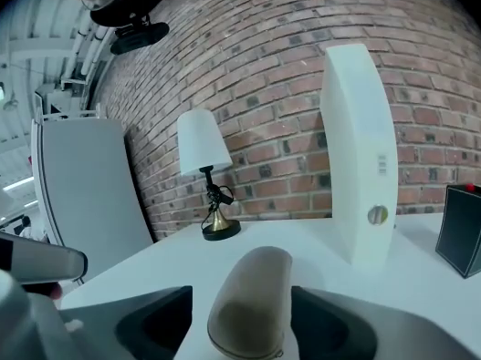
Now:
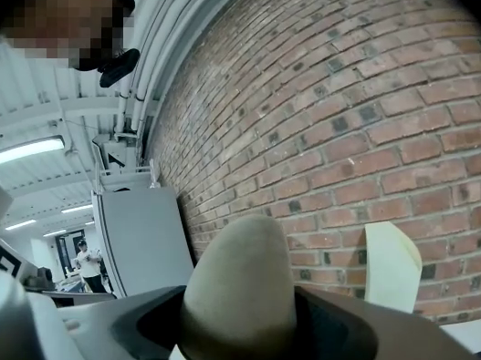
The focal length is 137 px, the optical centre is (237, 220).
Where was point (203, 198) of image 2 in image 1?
[154, 122]
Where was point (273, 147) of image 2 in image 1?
[234, 56]
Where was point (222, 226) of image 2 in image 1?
[174, 147]
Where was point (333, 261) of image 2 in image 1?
[292, 148]
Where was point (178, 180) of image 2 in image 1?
[127, 115]
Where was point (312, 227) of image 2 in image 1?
[270, 117]
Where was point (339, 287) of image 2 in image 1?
[302, 176]
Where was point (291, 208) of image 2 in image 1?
[249, 103]
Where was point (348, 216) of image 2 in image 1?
[303, 103]
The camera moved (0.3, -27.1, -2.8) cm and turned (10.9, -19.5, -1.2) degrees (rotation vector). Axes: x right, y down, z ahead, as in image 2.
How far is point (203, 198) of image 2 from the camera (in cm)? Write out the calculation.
Match in image 1: (154, 122)
Lens distortion: too large to triangulate
Depth by eye ~ 81.7 cm
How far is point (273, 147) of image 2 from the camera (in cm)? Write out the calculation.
Match in image 1: (234, 56)
Lens distortion: too large to triangulate
Depth by eye ~ 42.8 cm
